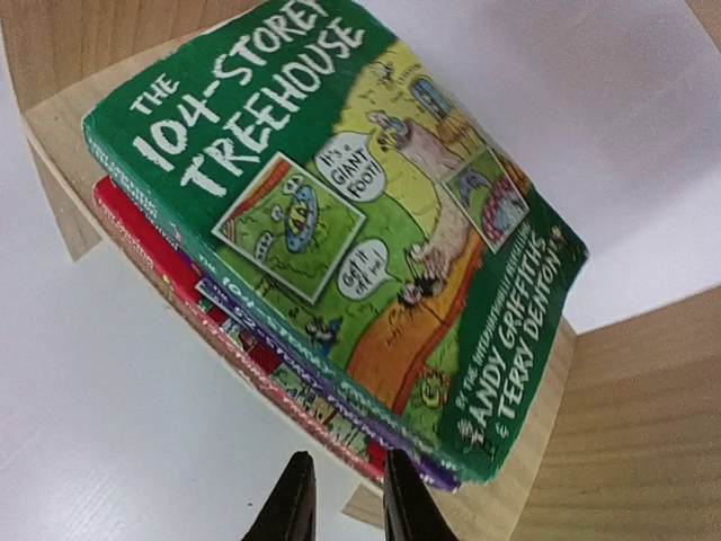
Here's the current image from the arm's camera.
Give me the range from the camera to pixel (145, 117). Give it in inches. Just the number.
4.4
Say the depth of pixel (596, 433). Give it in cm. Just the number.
20.0
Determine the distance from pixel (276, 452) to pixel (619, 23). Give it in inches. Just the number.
20.5
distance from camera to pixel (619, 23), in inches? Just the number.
9.4
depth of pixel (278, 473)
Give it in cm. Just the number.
34.2
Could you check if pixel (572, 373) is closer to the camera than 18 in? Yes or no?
yes
